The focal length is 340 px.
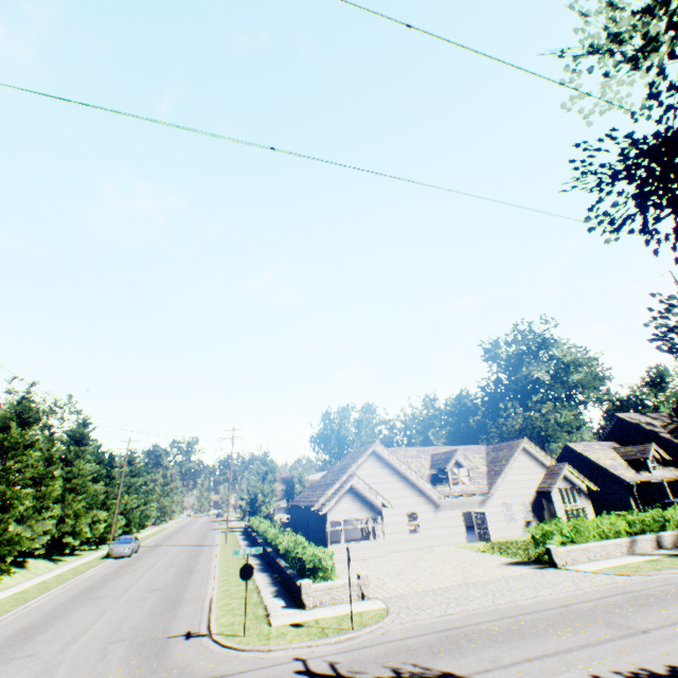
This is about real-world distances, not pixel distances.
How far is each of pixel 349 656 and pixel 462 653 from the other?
3.10m

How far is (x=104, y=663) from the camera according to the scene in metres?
10.0

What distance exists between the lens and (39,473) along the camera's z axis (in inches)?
1017

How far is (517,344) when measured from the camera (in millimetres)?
71438

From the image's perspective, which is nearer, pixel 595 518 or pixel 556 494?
pixel 595 518

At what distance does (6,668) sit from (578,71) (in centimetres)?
2233

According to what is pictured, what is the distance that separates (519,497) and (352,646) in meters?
25.1

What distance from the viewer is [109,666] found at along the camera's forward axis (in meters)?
9.78

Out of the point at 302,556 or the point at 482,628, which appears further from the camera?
the point at 302,556

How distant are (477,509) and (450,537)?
3444mm

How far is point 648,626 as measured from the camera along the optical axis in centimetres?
1004

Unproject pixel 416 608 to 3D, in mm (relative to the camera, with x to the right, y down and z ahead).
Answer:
(2921, 10115, 12719)

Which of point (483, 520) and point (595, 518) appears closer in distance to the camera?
point (595, 518)

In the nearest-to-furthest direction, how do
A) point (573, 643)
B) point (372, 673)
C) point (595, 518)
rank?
point (372, 673)
point (573, 643)
point (595, 518)

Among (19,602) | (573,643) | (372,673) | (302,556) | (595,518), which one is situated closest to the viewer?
(372,673)

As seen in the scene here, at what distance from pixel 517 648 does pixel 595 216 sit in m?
11.2

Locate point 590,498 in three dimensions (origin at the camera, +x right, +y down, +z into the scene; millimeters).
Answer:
(27554, 17460, 37125)

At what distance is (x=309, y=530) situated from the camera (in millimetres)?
25359

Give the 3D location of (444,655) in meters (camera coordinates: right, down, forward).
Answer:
(2.84, 8.53, 9.14)

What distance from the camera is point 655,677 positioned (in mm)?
7551

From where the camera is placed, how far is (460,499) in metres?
27.8

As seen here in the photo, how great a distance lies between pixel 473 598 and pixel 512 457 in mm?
19786

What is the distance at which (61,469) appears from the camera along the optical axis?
3111 cm
